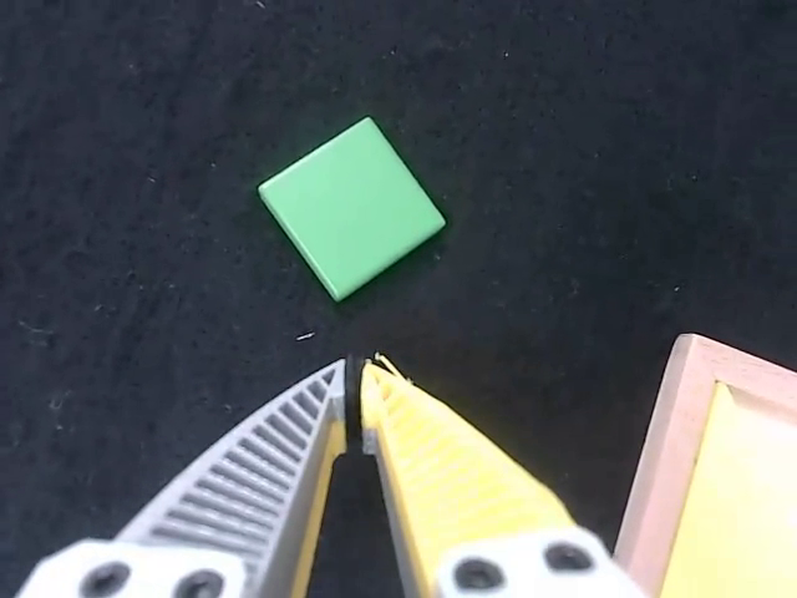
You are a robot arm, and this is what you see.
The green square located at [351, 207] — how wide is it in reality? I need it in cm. 3.5 centimetres
